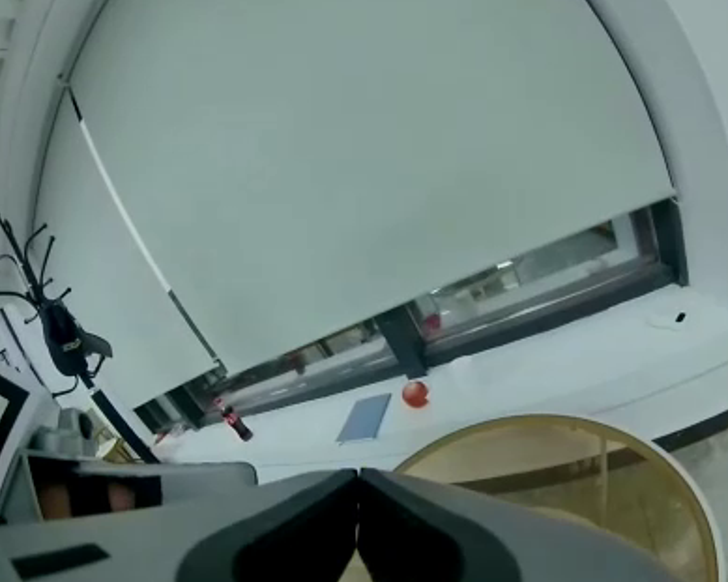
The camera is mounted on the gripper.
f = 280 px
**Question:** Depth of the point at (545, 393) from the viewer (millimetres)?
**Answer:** about 573 millimetres

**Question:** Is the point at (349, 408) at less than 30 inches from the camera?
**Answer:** no

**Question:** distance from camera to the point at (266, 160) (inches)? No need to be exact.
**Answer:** about 31 inches

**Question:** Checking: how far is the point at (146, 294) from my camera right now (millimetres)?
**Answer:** about 1207 millimetres

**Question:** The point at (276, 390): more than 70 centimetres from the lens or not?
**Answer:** yes

